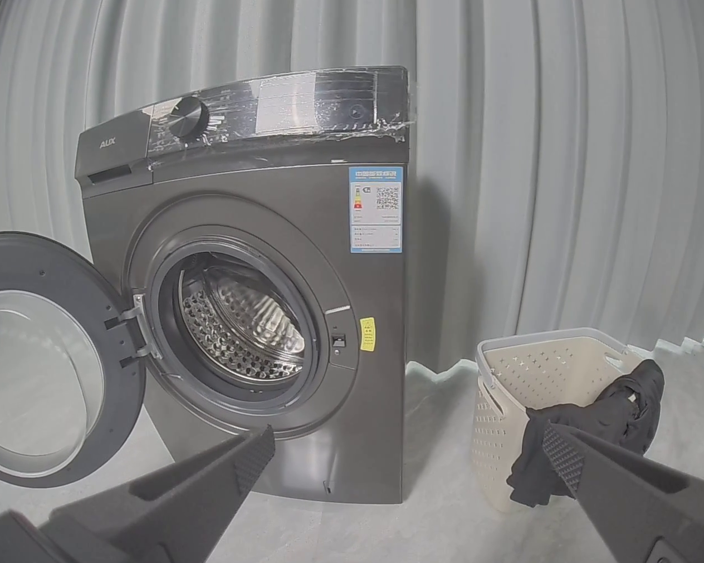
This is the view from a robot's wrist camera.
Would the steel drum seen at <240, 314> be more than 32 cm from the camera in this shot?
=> Yes
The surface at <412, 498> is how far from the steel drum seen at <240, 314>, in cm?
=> 62
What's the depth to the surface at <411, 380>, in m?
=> 1.05
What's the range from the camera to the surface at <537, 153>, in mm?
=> 759
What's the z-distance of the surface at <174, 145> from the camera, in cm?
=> 37
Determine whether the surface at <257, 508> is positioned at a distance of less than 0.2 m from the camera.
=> No
